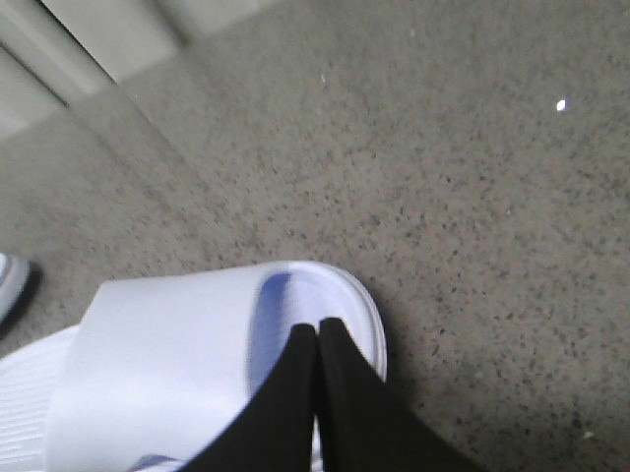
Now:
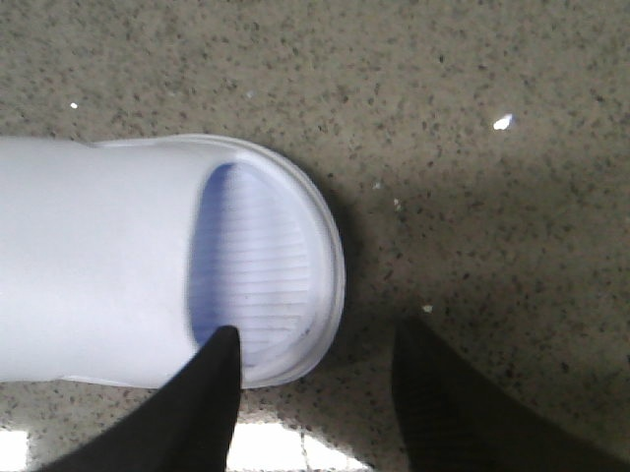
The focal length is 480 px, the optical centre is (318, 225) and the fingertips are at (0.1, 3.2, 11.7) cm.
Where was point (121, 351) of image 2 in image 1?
[191, 420]
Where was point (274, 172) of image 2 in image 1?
[319, 270]
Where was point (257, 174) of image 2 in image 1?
[309, 278]
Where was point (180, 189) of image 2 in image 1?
[242, 290]
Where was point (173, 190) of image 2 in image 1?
[237, 292]
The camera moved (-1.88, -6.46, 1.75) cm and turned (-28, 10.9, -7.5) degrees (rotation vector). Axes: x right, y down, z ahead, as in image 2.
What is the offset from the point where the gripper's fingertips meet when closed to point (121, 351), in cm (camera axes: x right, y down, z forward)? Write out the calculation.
In image 1: (191, 420)
Lens distortion: small
With the camera's turn undone = (191, 420) rotated by (28, -10.9, 7.5) degrees = (88, 156)
Parallax in y = 156 - 351 = -195 px
Pixels from centre = 156 - 225 = -69 px
Depth = (focal length * move down - pixels from centre * move ahead) / parallax = (480 * (-6.46) - (-69) * 1.75) / (-195) = (-3100.8 - (-120.75)) / (-195) = -2980.05 / (-195) = 15.3 cm
Right of the camera = (x - centre x) * depth / focal length = (121 - 318) * 15.3 / 480 = -6.3 cm
Down from the camera = (y - centre y) * depth / focal length = (351 - 225) * 15.3 / 480 = 4.0 cm
From the fingertips = (right, down, depth) - fingertips = (-6.3, 4.0, 15.3) - (0.1, 3.2, 11.7) = (-6.4, 0.8, 3.6) cm
Is that point where the fingertips would close? no
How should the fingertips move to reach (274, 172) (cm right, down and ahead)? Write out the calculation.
In image 1: (319, 270)
Lens distortion: small
With the camera's turn undone = (319, 270) rotated by (28, -10.9, 7.5) degrees = (231, 16)
Parallax in y = 16 - 172 = -156 px
Pixels from centre = 16 - 225 = -209 px
Depth = (focal length * move down - pixels from centre * move ahead) / parallax = (480 * (-6.46) - (-209) * 1.75) / (-156) = (-3100.8 - (-365.75)) / (-156) = -2735.05 / (-156) = 17.5 cm
Right of the camera = (x - centre x) * depth / focal length = (274 - 318) * 17.5 / 480 = -1.6 cm
Down from the camera = (y - centre y) * depth / focal length = (172 - 225) * 17.5 / 480 = -1.9 cm
From the fingertips = (right, down, depth) - fingertips = (-1.6, -1.9, 17.5) - (0.1, 3.2, 11.7) = (-1.7, -5.1, 5.8) cm
Is that point where the fingertips would close? no
